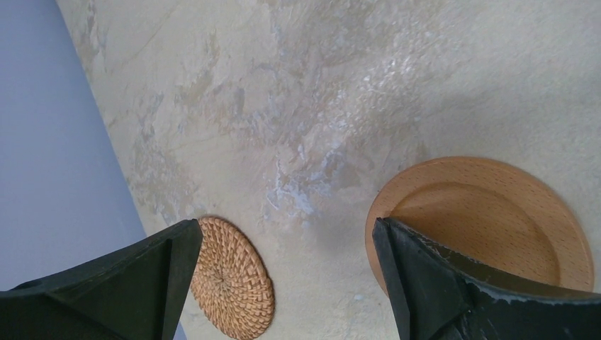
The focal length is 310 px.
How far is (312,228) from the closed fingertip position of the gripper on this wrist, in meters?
0.044

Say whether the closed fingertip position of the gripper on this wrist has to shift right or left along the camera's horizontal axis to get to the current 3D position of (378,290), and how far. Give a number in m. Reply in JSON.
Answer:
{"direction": "right", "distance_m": 0.049}

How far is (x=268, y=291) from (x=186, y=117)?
148 millimetres

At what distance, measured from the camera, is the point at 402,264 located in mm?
115

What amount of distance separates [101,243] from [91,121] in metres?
0.141

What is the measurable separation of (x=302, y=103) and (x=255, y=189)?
7.1 cm

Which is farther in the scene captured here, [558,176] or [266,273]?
[266,273]

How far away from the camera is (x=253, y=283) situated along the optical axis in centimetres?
22.7

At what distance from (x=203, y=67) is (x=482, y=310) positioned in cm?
21.6

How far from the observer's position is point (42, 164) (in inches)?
12.16

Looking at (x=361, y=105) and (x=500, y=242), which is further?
(x=361, y=105)

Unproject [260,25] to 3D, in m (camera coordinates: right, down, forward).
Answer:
(-0.026, -0.088, 0.180)

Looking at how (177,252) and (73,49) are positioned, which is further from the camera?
(73,49)

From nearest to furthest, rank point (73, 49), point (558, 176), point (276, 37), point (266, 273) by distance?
1. point (558, 176)
2. point (276, 37)
3. point (266, 273)
4. point (73, 49)

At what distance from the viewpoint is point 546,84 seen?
0.110m

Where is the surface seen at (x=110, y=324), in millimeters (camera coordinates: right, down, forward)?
(-52, 40, 80)

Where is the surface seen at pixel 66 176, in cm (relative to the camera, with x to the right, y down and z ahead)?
(-25.3, 0.3, 31.9)

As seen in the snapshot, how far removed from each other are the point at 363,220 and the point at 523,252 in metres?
0.073

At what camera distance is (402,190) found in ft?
0.489

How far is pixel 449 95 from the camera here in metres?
0.130

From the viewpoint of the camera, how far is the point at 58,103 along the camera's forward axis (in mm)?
335

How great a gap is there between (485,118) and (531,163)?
0.080 ft

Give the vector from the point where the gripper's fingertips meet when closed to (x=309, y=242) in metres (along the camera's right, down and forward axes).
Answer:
(0.010, 0.019, 0.045)

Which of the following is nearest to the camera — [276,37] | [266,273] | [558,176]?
[558,176]

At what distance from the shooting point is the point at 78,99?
0.349 metres

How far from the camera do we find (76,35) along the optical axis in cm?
32.7

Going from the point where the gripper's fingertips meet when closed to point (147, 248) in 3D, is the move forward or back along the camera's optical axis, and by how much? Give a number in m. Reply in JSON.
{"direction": "back", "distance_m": 0.047}
